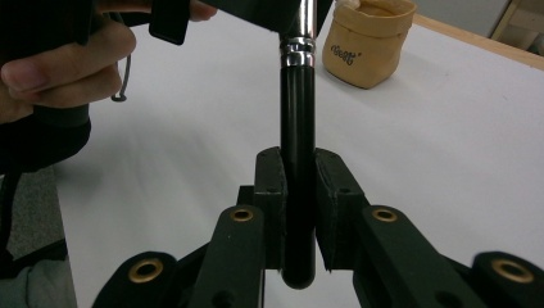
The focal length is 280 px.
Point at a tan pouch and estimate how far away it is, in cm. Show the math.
Pixel: (370, 41)
Edges: (330, 28), (400, 48)
Size in pixels = √((400 - 330)² + (48 - 28)²) = 73 px
True size ≈ 7.5 cm
Distance from the camera = focal length · true size / size in pixels = 280 · 7.5 / 73 = 28.8 cm
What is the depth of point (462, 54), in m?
0.361
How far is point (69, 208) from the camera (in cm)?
20.3
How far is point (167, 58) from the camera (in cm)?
36.1
